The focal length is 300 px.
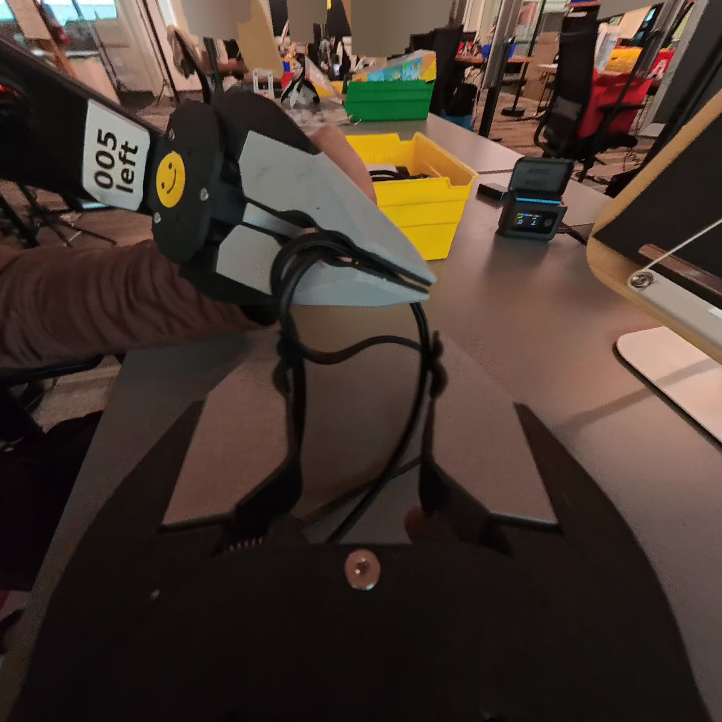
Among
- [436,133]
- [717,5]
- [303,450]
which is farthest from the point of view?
[436,133]

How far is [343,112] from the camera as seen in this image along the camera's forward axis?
3.681ft

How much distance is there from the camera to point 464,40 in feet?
11.966

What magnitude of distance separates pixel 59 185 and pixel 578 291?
1.461 feet

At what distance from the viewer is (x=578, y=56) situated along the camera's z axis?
1787mm

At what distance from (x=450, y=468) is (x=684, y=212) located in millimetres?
274

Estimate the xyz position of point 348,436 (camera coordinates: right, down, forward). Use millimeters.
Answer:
(-9, 57, 230)

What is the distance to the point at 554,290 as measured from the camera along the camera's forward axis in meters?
0.358

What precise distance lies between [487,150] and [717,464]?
2.687ft

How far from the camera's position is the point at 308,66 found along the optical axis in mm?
1134

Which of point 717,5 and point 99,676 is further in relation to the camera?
point 717,5

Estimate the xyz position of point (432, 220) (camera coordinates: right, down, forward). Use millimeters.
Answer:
(85, -166, 359)

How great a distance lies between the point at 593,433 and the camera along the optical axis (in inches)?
9.08

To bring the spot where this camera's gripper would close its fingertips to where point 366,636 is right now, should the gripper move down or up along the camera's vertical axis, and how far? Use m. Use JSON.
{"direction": "down", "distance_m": 0.053}

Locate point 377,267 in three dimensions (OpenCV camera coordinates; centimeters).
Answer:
(0.6, -3.4, 11.0)

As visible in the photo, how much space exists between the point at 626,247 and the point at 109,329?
435 millimetres

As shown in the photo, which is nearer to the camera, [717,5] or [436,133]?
[717,5]

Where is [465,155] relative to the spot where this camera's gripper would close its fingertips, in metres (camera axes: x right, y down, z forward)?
(0.257, -0.490, 0.590)

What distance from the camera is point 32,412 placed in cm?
110.1

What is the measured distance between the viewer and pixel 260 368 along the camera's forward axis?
10.5cm

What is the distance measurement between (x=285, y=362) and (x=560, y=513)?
89 millimetres

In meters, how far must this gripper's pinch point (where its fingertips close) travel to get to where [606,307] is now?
0.332

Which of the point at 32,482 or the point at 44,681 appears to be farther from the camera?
the point at 32,482

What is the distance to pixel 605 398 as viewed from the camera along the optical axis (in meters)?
0.252

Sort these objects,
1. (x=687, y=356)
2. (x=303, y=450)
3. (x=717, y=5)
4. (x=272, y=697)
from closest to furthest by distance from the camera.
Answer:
1. (x=272, y=697)
2. (x=303, y=450)
3. (x=687, y=356)
4. (x=717, y=5)

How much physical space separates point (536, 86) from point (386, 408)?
6961 millimetres

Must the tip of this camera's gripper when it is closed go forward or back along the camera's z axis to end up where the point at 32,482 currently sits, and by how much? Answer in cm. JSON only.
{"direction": "forward", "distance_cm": 16.0}
